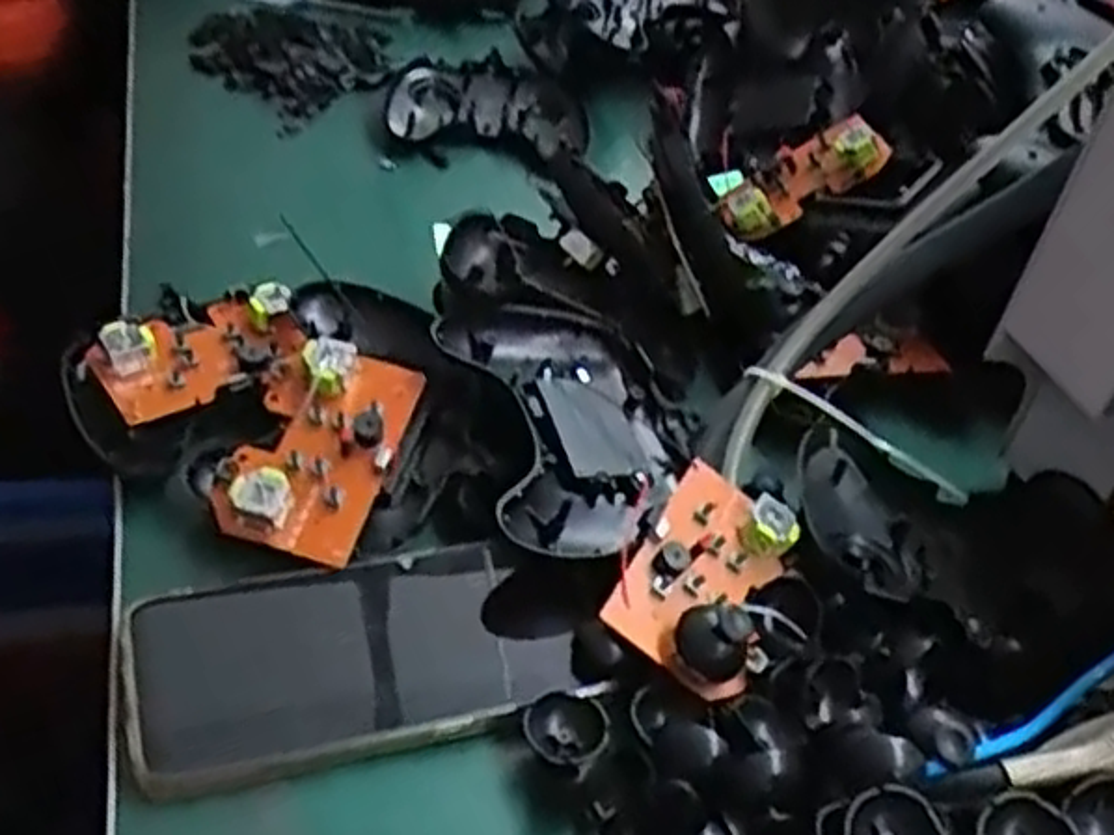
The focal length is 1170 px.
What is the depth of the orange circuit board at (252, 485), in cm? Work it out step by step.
Edges: (106, 323), (380, 497)
Physical size: about 13.0 cm
Size in the image = sqrt((380 - 106)^2 + (497 - 323)^2) = 325 px
Depth = focal length * physical size / size in the image = 1170 * 13.0 / 325 = 46.8 cm
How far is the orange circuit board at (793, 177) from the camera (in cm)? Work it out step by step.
Edges: (723, 223), (877, 133)
Physical size: about 9.7 cm
Size in the image = sqrt((877 - 723)^2 + (223 - 133)^2) = 178 px
Depth = focal length * physical size / size in the image = 1170 * 9.7 / 178 = 63.8 cm
